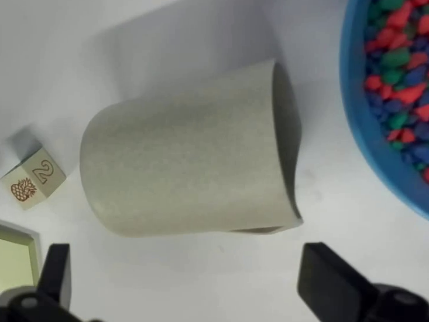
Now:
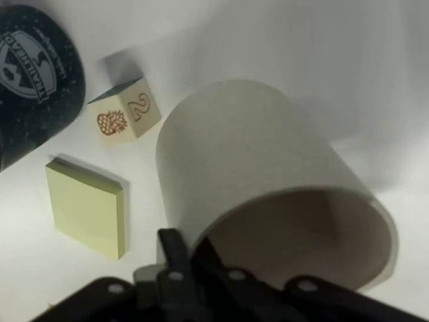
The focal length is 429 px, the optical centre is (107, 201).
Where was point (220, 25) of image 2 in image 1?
[98, 109]
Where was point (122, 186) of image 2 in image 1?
[32, 237]
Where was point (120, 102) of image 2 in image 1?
[24, 170]
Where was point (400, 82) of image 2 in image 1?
hidden
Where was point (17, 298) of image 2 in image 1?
out of view
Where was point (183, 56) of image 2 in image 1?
[72, 131]
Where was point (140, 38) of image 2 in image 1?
[35, 117]
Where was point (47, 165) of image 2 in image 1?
out of view
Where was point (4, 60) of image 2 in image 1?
out of view
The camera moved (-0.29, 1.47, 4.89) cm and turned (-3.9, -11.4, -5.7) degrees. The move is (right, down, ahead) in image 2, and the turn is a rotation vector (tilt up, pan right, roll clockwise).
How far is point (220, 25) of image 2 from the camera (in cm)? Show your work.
Same point in image 1: (98, 109)
Lens distortion: small
With the camera's turn undone = (98, 109) rotated by (3.9, 11.4, 5.7) degrees = (196, 80)
Disparity in y = 80 - 25 = 55 px
Pixels from centre = 80 - 201 = -121 px
Depth = (focal length * move down - pixels from centre * move ahead) / disparity = (429 * 1.47 - (-121) * 4.89) / 55 = (630.63 - (-591.69)) / 55 = 1222.32 / 55 = 22.2 cm
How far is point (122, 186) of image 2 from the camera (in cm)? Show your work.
Same point in image 1: (32, 237)
Lens distortion: small
With the camera's turn undone = (32, 237) rotated by (3.9, 11.4, 5.7) degrees = (116, 204)
Disparity in y = 204 - 186 = 18 px
Pixels from centre = 204 - 201 = 3 px
Depth = (focal length * move down - pixels from centre * move ahead) / disparity = (429 * 1.47 - 3 * 4.89) / 18 = (630.63 - 14.67) / 18 = 615.96 / 18 = 34.2 cm
